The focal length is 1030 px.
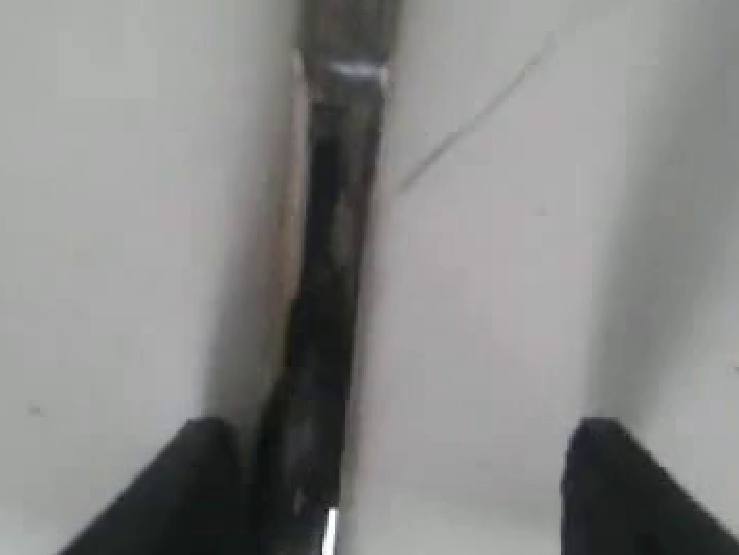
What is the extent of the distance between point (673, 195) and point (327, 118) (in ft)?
0.140

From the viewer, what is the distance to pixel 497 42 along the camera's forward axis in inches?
4.67

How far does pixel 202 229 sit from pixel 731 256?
6.4cm

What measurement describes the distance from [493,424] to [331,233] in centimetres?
3.1

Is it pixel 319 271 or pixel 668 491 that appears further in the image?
pixel 319 271

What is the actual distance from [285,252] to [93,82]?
29mm

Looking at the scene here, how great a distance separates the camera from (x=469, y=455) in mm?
128

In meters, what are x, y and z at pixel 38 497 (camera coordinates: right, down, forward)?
(-0.039, 0.026, 0.125)

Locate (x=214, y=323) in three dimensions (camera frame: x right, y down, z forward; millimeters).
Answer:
(-18, 5, 122)

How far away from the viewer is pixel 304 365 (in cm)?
12.3

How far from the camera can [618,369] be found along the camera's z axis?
0.127 metres

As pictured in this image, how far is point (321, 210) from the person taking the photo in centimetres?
12.0

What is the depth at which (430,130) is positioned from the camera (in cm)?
12.0

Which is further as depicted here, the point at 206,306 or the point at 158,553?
the point at 206,306

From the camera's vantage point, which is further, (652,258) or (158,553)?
(652,258)

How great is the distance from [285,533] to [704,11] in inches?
3.13

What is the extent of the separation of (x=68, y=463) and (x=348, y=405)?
3.4 centimetres

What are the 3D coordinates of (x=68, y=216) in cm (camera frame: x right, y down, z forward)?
(-3.5, -0.7, 11.9)

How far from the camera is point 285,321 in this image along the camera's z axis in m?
0.122

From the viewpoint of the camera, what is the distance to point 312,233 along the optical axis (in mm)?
120

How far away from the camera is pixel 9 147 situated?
0.117m
